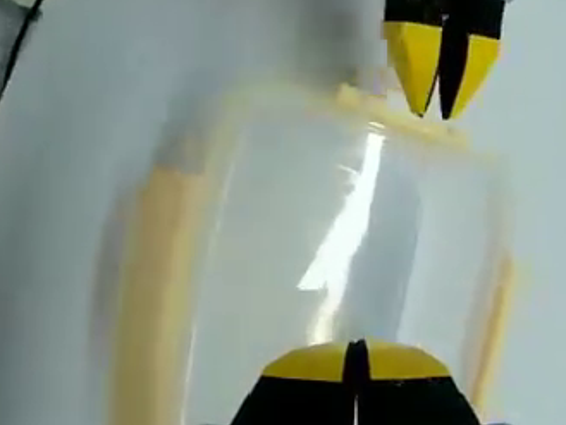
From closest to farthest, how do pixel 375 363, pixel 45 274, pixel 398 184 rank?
pixel 375 363
pixel 45 274
pixel 398 184

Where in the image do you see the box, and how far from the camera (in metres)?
(332, 264), 0.210 metres

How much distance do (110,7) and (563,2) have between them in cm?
46.2

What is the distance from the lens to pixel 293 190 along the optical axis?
0.206 metres

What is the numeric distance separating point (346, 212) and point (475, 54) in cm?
11.6

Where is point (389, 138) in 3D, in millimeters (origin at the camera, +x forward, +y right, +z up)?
(220, 67, 47)

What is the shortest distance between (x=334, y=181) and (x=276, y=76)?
0.072m

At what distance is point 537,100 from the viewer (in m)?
0.254

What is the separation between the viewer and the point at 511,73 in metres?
0.248

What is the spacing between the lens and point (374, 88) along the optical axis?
21.9 cm

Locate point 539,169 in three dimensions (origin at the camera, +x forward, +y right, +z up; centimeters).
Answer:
(25.1, 21.5, 3.4)

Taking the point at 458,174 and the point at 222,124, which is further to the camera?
the point at 458,174

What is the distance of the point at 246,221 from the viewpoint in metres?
0.200

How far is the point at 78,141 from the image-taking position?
181 millimetres

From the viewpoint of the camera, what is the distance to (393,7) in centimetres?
14.7

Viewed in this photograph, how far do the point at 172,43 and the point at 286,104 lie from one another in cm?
7.9

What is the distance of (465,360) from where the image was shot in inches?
9.03
